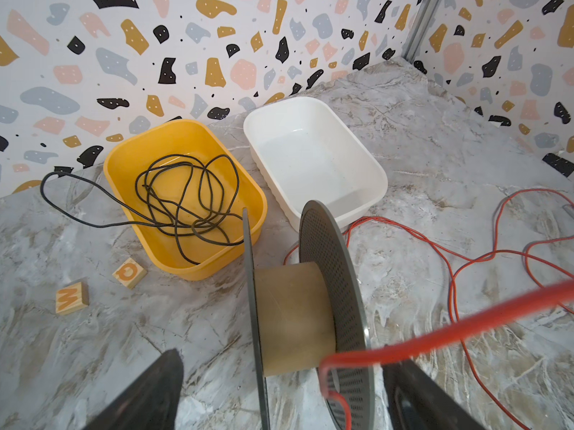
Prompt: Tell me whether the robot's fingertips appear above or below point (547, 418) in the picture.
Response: Above

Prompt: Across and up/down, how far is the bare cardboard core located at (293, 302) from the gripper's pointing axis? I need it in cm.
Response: Right by 1.0cm, down by 5.0cm

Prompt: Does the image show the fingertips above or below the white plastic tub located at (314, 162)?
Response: Below

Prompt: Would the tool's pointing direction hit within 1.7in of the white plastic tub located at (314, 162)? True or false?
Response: False

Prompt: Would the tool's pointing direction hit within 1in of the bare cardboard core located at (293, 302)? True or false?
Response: False

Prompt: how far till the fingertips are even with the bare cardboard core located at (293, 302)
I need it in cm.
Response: 8.7cm

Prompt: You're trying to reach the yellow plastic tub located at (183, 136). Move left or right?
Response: Left

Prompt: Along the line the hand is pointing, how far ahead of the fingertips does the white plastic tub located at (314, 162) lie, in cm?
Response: 39.6cm

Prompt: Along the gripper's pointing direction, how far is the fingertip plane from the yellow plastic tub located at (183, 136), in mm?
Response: 380mm

